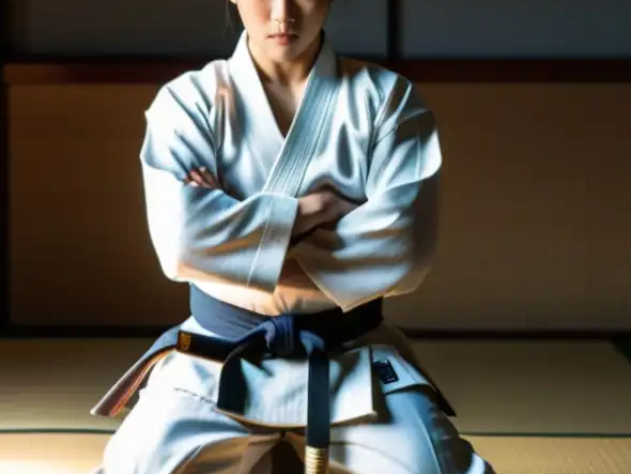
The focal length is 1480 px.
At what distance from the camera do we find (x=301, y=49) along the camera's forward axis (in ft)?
8.88

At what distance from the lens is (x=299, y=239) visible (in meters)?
2.62

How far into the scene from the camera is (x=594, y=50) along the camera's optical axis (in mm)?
4785

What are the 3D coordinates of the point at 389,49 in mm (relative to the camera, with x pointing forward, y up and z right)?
(4758, 604, 240)

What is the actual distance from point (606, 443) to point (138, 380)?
1149 millimetres

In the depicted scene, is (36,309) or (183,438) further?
(36,309)

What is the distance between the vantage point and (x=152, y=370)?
2869mm

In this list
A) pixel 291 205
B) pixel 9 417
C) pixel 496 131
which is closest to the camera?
pixel 291 205

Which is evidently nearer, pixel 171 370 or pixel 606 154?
pixel 171 370

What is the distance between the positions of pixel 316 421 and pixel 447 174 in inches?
89.6

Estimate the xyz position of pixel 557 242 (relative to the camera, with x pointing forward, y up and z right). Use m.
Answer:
(4.80, -0.02, 0.78)

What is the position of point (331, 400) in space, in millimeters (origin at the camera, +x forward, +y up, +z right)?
(2688, -296, 28)

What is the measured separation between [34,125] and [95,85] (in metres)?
0.24

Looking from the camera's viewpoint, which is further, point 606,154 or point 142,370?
point 606,154

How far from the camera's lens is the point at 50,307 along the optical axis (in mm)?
4811

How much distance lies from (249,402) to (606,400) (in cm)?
150

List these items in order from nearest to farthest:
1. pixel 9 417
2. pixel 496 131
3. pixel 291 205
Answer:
pixel 291 205
pixel 9 417
pixel 496 131

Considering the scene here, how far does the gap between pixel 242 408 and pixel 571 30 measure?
8.24ft

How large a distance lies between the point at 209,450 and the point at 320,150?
583 millimetres

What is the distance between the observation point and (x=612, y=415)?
3710 mm

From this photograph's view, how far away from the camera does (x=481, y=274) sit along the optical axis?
15.8 ft

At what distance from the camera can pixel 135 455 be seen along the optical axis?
2640 mm

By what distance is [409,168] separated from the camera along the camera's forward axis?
2724 mm
